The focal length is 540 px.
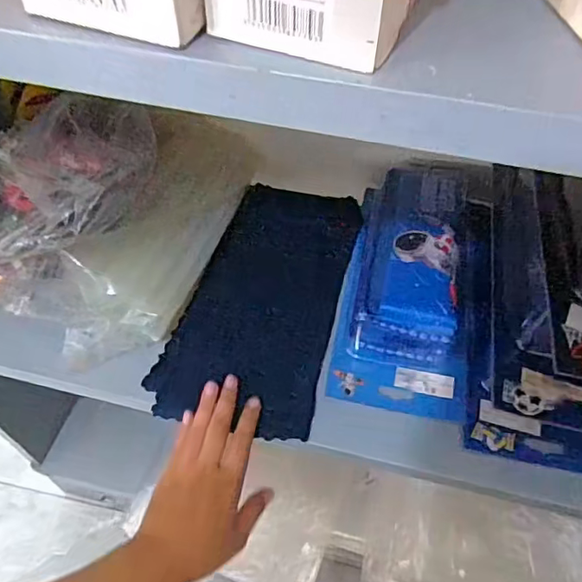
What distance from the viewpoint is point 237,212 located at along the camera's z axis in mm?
584

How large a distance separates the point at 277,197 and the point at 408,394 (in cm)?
26.3

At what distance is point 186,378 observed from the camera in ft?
1.604

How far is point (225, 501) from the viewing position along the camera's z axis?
393 millimetres

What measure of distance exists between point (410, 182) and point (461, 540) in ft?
1.303

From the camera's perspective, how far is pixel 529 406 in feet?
1.269

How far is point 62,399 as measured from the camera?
0.803 meters

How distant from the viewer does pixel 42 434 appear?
78.3 centimetres

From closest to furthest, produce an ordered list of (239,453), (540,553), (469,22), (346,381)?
(469,22) → (239,453) → (346,381) → (540,553)

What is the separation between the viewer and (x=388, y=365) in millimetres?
484

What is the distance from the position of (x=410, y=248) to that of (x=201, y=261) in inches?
7.98

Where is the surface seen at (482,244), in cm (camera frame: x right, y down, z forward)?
(17.2, -4.2, 49.0)

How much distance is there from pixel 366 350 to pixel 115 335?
0.226 meters

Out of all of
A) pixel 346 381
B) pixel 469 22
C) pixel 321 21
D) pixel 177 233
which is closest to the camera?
pixel 321 21

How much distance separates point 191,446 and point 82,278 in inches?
6.73

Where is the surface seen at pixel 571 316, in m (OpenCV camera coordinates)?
(0.177, 0.016, 0.345)

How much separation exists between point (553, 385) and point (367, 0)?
33.1 cm

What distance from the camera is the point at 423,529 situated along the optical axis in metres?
0.605

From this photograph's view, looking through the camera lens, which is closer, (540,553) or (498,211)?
(498,211)

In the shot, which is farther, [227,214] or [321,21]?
[227,214]

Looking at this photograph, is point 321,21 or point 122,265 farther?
point 122,265

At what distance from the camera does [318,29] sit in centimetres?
16.8

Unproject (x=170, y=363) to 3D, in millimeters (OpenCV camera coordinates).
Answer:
(-109, 66, 492)
